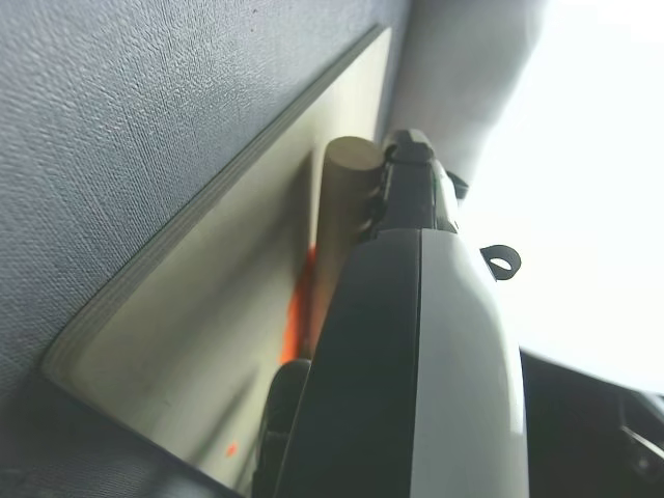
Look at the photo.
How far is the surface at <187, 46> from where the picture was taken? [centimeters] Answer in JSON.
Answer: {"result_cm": 7.4}
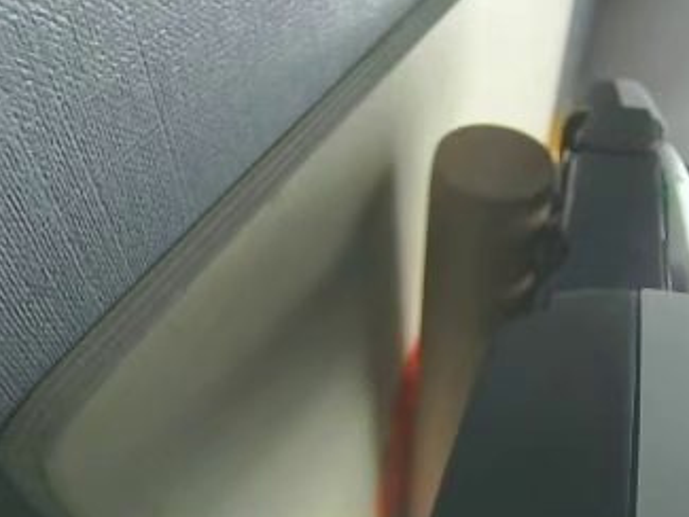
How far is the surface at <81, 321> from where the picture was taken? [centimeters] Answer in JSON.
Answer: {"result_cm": 9.8}
